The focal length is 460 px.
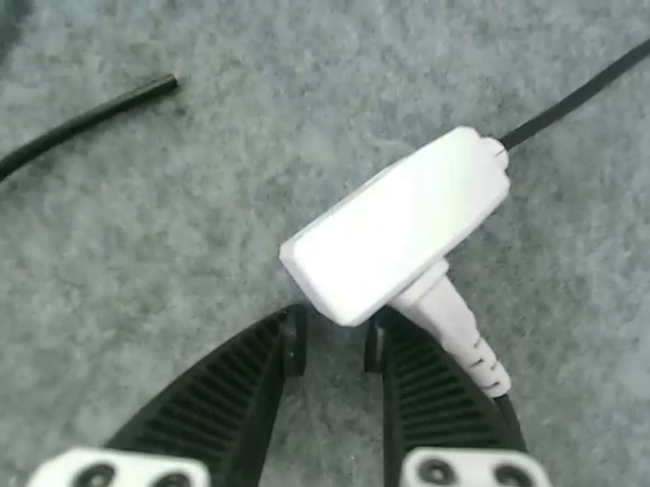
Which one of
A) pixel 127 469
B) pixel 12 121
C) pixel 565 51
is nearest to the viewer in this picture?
pixel 127 469

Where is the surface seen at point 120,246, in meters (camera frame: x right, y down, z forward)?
(-0.048, 0.000, 0.102)

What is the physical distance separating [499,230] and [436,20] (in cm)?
5.4

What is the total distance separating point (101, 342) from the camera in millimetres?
103

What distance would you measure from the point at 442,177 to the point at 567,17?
0.069 meters

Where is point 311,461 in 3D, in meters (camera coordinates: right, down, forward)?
(-0.006, 0.053, 0.113)

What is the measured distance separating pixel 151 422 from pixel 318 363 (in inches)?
1.59

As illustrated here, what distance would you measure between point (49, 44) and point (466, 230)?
0.312ft

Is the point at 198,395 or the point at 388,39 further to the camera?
the point at 388,39

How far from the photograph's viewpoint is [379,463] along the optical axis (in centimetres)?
11.6

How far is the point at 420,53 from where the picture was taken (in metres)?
0.111

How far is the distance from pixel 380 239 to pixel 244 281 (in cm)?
4.1

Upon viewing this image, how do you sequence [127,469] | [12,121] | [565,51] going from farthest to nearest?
[565,51] > [12,121] > [127,469]

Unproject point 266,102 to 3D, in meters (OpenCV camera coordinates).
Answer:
(-0.016, -0.033, 0.106)

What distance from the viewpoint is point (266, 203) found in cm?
10.7

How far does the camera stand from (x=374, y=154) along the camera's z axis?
111mm

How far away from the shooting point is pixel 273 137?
4.19 inches

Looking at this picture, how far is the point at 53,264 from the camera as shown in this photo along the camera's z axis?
0.329ft

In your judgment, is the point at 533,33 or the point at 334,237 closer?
the point at 334,237

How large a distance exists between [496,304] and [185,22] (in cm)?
10.0

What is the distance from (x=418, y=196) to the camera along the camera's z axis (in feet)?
0.271

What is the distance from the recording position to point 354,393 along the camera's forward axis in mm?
113
